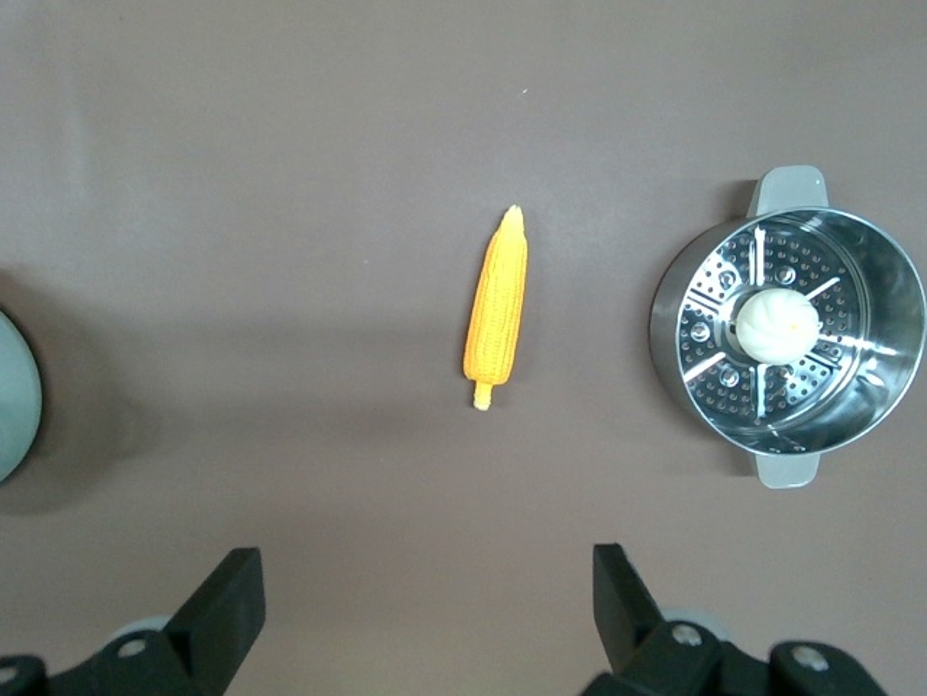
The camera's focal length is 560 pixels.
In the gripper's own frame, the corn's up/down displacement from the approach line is 4.4 cm up.
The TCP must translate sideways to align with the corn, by 4.2 cm right.
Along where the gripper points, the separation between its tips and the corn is 39.9 cm.
